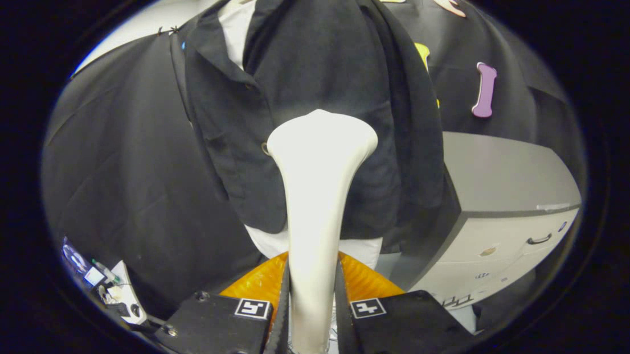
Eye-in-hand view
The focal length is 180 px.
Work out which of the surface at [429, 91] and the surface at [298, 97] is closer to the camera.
The surface at [429, 91]
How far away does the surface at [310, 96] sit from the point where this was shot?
About 20.9 cm
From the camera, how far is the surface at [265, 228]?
About 32.9 cm
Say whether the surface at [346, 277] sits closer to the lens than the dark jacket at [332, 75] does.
Yes
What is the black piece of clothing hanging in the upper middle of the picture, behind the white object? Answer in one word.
Jacket
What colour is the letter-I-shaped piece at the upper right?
The letter-I-shaped piece is purple.
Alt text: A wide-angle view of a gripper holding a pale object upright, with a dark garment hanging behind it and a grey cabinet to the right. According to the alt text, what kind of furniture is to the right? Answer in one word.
Cabinet
